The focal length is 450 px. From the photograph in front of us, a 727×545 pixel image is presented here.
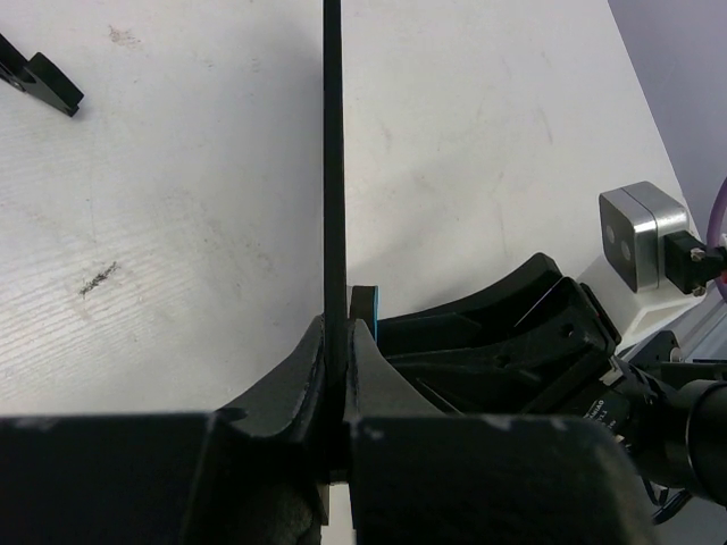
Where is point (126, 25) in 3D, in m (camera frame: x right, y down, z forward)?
(-0.164, -0.177, 0.309)

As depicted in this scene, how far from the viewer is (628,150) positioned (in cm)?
57.5

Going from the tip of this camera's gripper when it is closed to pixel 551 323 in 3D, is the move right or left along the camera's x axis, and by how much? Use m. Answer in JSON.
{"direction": "right", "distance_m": 0.096}

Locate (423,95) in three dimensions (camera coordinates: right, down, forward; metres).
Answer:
(0.059, -0.174, 0.426)

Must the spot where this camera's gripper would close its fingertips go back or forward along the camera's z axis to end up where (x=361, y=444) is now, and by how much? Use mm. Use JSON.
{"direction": "back", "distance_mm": 116}

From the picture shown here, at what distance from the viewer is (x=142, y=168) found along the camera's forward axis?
0.990 feet

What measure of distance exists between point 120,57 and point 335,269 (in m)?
0.29

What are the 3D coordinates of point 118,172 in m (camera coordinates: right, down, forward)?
(-0.161, -0.070, 0.294)

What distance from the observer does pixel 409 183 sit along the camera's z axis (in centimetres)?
40.4

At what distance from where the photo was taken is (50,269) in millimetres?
270

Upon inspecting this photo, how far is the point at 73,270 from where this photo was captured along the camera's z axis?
0.903 ft

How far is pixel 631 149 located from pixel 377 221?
0.41m

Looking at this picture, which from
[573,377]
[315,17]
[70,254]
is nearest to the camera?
[573,377]

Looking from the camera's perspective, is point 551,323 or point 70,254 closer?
point 551,323

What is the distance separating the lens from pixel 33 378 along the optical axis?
259 mm

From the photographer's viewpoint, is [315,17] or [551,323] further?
[315,17]

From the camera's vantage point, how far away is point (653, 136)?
23.97 inches

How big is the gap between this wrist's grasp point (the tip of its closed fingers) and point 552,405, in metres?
0.12

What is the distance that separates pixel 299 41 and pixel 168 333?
25.8cm

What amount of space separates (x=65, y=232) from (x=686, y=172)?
78.0 cm

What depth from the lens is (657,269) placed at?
198mm

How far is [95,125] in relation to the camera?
0.29m

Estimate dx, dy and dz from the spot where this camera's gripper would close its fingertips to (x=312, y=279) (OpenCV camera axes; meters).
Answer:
(-0.032, -0.015, 0.199)

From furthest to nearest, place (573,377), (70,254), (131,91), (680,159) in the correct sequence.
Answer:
(680,159), (131,91), (70,254), (573,377)

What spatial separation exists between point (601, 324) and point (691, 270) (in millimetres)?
42

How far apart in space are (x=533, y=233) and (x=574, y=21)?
305 mm

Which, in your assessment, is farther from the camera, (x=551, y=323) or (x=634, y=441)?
(x=634, y=441)
